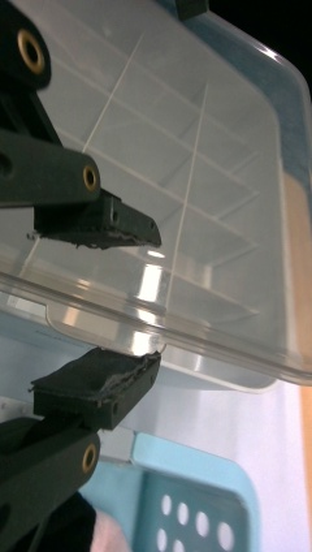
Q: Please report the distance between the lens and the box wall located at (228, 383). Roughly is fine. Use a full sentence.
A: The distance between the camera and the box wall located at (228, 383) comes out to 142 mm.
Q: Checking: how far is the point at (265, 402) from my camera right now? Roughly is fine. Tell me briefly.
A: The point at (265, 402) sits 252 mm from the camera.
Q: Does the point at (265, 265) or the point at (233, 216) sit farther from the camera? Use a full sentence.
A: Of the point at (265, 265) and the point at (233, 216), the one with the larger depth is the point at (233, 216).
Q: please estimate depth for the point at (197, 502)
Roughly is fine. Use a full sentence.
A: The point at (197, 502) appears at a camera distance of 141 mm.
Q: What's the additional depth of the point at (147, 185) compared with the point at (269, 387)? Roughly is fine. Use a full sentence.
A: From the viewpoint, the point at (147, 185) is farther than the point at (269, 387) by approximately 46 mm.
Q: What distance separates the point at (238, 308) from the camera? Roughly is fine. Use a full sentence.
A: The image puts the point at (238, 308) at a depth of 202 mm.
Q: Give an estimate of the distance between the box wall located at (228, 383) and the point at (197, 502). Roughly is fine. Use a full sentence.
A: The distance separating the box wall located at (228, 383) and the point at (197, 502) is roughly 62 mm.
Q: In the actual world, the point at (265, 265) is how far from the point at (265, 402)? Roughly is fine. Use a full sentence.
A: The segment joining the point at (265, 265) and the point at (265, 402) has a length of 125 mm.
